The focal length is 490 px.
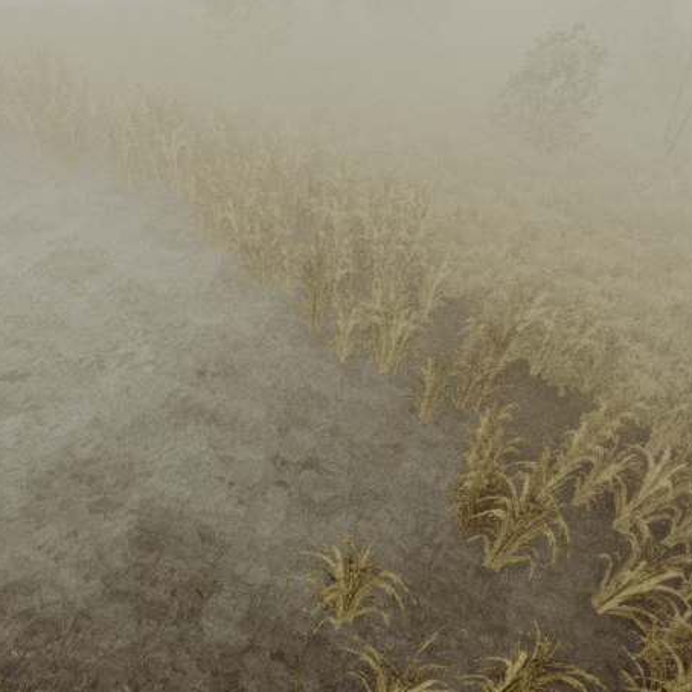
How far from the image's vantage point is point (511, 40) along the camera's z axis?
92.8ft

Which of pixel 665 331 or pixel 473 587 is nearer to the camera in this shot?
pixel 473 587

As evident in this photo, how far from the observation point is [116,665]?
476cm

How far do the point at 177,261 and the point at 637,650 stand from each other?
33.3 feet

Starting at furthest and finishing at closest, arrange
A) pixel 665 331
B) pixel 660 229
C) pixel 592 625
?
pixel 660 229 → pixel 665 331 → pixel 592 625

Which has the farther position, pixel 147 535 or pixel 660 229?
pixel 660 229

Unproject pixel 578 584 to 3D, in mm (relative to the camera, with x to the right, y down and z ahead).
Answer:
(2929, 3034, 5921)

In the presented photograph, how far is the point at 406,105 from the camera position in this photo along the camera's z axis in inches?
729

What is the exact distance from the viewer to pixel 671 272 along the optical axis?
1176cm

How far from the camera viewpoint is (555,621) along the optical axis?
555 cm

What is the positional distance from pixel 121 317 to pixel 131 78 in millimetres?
11782

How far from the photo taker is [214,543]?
589 centimetres

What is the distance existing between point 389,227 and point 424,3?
1776cm

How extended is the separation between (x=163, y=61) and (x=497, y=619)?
22239mm

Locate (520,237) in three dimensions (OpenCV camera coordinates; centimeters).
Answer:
(393, -238, 1148)

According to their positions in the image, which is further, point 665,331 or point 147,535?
point 665,331

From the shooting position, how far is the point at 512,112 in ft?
55.7

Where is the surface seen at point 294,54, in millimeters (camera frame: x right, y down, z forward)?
(-2285, -12553, 22871)

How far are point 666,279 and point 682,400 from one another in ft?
19.7

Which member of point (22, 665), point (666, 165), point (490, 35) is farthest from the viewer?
point (490, 35)

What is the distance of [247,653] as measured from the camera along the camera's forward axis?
16.3 feet

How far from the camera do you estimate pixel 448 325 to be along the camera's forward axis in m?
9.66

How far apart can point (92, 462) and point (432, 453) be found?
491cm
